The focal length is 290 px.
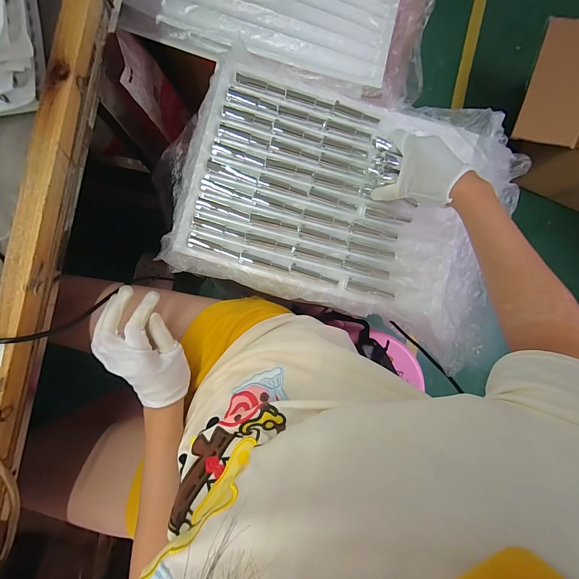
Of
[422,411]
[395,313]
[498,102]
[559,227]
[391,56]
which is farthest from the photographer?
[498,102]

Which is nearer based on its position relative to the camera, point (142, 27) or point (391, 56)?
point (142, 27)

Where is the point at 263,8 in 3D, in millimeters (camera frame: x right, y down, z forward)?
(-41, -446, 461)

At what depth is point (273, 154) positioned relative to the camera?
448mm

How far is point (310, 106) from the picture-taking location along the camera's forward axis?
463 mm

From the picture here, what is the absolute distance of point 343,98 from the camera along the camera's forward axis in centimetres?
46.4

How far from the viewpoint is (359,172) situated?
462 mm

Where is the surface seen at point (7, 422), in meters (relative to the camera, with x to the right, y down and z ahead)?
(-0.306, 0.144, 0.315)

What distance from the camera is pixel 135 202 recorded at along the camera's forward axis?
0.85 metres

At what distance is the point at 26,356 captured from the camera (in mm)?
321

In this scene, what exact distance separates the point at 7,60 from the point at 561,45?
1.35 meters

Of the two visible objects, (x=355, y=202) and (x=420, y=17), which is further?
(x=420, y=17)

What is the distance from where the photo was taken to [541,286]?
0.32 meters

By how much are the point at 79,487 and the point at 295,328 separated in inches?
16.91

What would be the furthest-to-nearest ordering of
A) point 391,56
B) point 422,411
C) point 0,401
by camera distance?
1. point 391,56
2. point 0,401
3. point 422,411

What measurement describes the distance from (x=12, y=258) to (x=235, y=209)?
0.868ft

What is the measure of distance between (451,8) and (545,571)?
1592 millimetres

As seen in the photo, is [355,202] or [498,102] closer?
[355,202]

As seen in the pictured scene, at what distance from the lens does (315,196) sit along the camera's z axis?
45.5 centimetres

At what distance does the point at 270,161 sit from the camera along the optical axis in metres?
0.45

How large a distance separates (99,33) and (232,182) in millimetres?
218

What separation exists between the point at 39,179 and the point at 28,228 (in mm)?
54

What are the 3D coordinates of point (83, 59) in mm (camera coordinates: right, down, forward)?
(-230, -257, 324)
